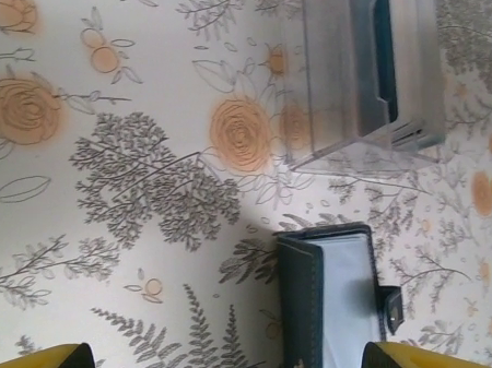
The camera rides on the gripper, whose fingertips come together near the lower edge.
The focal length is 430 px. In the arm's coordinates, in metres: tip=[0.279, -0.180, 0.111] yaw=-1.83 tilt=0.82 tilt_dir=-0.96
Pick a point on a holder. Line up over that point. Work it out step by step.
Holder: at (332, 349)
Where the gripper would land: (92, 320)
Gap right in the picture ~ 0.142 m
Gap up in the picture ~ -0.027 m
Picture right, in the arm's axes = (cos(yaw), sin(yaw)) = (cos(-1.83), sin(-1.83)) = (-0.256, -0.967)
Picture up, in the arm's axes = (-sin(yaw), cos(yaw)) = (0.967, -0.256)
Move = gap right * picture right + gap up * picture up = 0.142 * (-0.256, -0.967) + (-0.027) * (0.967, -0.256) = (-0.062, -0.130) m
Target = tip + move = (0.279, -0.180) + (-0.062, -0.130) = (0.217, -0.310) m
Length of the move = sqrt((-0.062)**2 + (-0.130)**2) = 0.144 m
Lined up before the move (within 0.02 m)? 0.144 >= 0.02, so no
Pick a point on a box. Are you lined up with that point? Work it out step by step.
Box: at (327, 66)
Where the gripper would land: (92, 320)
Gap right in the picture ~ 0.119 m
Gap up in the picture ~ 0.132 m
Picture right, in the arm's axes = (cos(yaw), sin(yaw)) = (cos(-1.83), sin(-1.83)) = (-0.256, -0.967)
Picture up, in the arm's axes = (-sin(yaw), cos(yaw)) = (0.967, -0.256)
Move = gap right * picture right + gap up * picture up = 0.119 * (-0.256, -0.967) + 0.132 * (0.967, -0.256) = (0.097, -0.149) m
Target = tip + move = (0.279, -0.180) + (0.097, -0.149) = (0.376, -0.329) m
Length of the move = sqrt(0.097**2 + (-0.149)**2) = 0.178 m
Lined up (within 0.02 m)? 0.178 >= 0.02, so no
